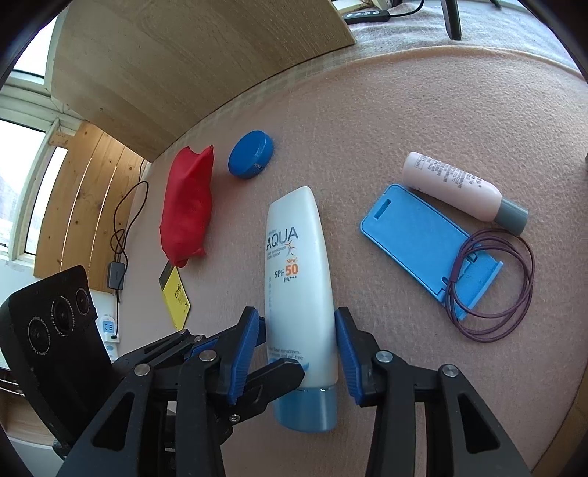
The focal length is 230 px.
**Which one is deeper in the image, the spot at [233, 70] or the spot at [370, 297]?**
spot at [233, 70]

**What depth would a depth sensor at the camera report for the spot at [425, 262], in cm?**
9.7

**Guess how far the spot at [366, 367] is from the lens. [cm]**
6.9

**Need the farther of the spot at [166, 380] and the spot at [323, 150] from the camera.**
spot at [323, 150]

